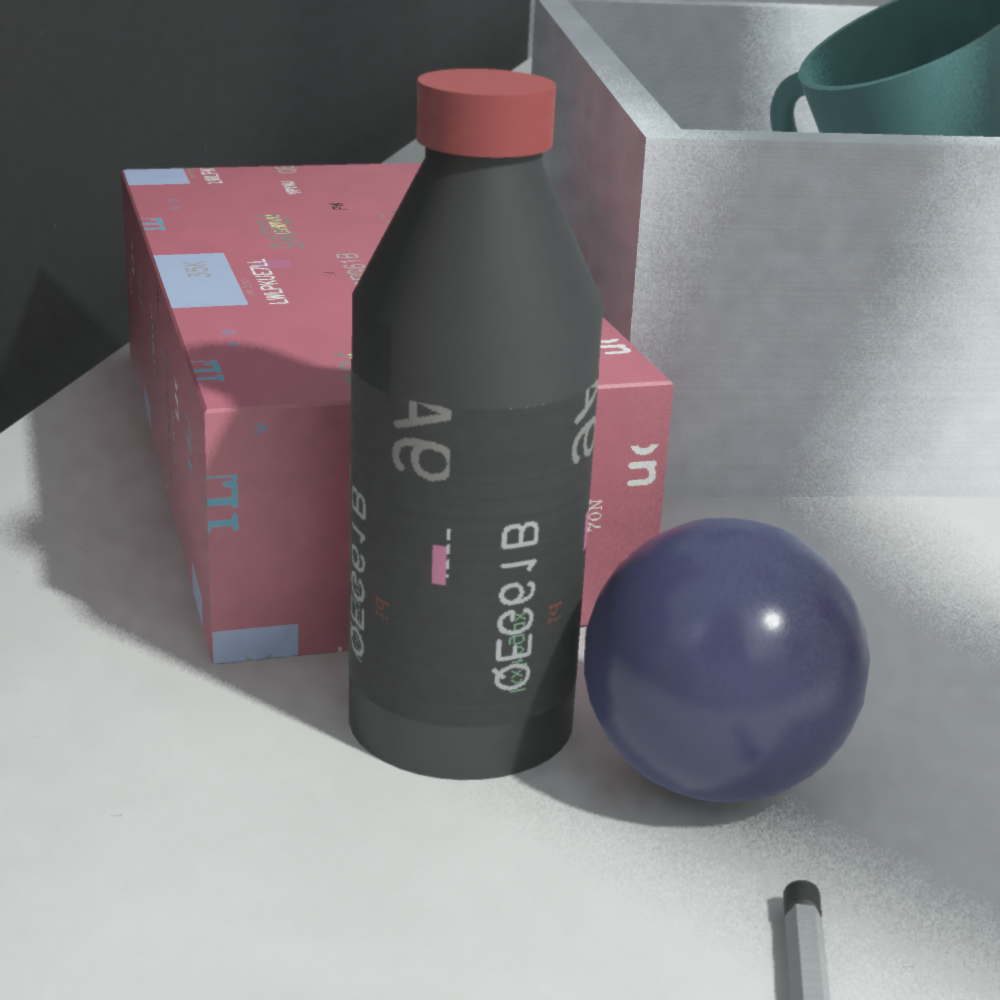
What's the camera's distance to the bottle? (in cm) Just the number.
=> 36.8
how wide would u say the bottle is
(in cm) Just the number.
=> 5.6
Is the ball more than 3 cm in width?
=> Yes
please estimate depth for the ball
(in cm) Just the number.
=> 36.4
